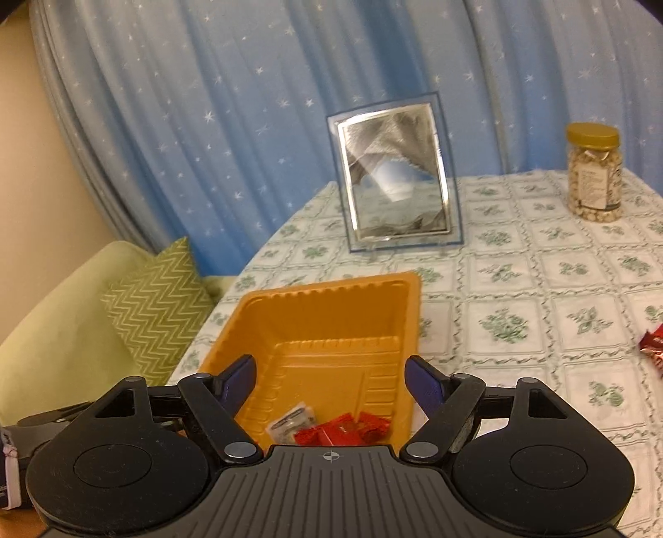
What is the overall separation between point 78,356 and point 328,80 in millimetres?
1173

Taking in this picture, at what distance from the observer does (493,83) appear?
1.548ft

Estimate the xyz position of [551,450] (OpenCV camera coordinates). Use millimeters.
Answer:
(48, 36, 48)

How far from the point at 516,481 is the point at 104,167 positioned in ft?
4.65

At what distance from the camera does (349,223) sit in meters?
0.46

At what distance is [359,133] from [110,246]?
1.15 meters

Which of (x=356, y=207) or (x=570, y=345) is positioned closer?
(x=570, y=345)

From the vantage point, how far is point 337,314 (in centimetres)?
34.1

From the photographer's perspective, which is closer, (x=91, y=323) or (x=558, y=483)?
(x=558, y=483)

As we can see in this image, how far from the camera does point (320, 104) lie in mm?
647

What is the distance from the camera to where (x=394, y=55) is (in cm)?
55.8

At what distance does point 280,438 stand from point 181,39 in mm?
971

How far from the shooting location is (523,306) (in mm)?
290

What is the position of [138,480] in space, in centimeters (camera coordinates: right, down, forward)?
(-3.6, 3.6, 4.1)

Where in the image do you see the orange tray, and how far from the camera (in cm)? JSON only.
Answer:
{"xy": [332, 315], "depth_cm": 34.3}

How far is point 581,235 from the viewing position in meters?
0.33

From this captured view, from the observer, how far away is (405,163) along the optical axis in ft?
1.31

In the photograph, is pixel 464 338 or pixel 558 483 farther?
pixel 464 338
